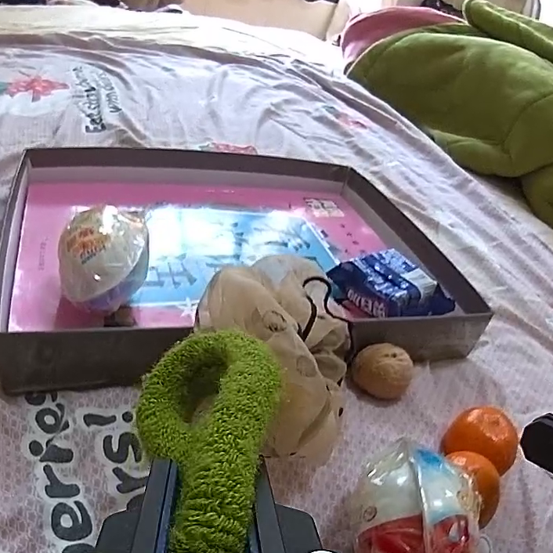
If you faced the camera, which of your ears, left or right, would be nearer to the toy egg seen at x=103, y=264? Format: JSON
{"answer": "right"}
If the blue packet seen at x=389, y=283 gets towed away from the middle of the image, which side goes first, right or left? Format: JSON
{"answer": "right"}
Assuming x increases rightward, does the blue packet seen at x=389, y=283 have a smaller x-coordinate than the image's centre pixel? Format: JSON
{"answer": "no"}
